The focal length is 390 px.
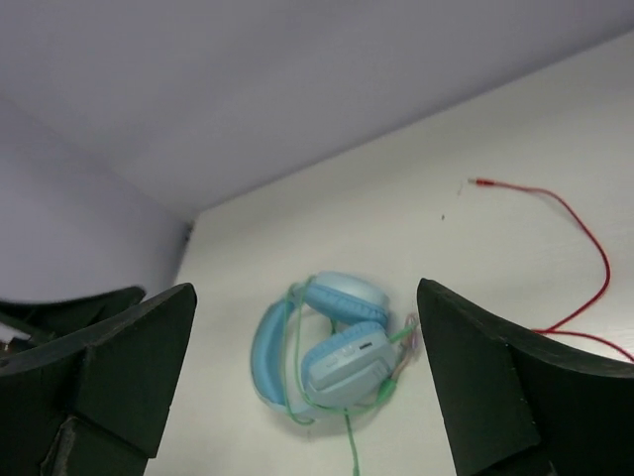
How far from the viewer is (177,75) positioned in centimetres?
66.4

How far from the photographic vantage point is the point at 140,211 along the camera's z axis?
951 mm

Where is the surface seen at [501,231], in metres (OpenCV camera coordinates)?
(0.220, -0.011, 0.468)

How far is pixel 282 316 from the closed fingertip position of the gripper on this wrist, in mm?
417

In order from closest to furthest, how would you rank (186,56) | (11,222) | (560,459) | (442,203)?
1. (560,459)
2. (442,203)
3. (186,56)
4. (11,222)

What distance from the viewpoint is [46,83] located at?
2.303 feet

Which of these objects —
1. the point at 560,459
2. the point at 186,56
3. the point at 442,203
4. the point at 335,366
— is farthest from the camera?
the point at 186,56

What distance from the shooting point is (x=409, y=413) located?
0.420m

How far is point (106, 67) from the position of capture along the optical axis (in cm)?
66.5

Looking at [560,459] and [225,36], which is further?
[225,36]

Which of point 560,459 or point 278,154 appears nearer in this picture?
point 560,459

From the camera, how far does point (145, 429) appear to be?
108 mm

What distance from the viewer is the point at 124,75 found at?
0.674 meters

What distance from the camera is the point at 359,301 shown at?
44.7cm

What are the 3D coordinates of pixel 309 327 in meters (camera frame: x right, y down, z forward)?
(-0.014, 0.124, 0.563)

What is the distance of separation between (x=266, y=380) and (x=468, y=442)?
426mm

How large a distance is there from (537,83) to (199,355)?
67.7 centimetres

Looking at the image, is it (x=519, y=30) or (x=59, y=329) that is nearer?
(x=59, y=329)

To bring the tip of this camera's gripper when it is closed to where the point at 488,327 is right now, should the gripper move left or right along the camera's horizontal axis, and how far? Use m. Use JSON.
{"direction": "right", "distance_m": 0.047}

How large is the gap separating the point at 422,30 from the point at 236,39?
281mm

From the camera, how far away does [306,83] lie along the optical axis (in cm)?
65.4

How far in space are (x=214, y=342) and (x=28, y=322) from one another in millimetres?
383

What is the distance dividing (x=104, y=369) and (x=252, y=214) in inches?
28.63

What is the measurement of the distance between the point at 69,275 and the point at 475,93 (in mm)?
825

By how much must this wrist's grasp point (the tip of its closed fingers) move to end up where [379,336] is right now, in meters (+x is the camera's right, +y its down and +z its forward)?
(0.070, 0.082, 0.264)

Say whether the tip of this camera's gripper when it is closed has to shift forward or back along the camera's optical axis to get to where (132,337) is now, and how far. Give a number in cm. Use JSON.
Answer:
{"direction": "back", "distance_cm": 4.8}

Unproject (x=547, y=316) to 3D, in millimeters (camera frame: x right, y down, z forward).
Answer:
(230, 76, 391)
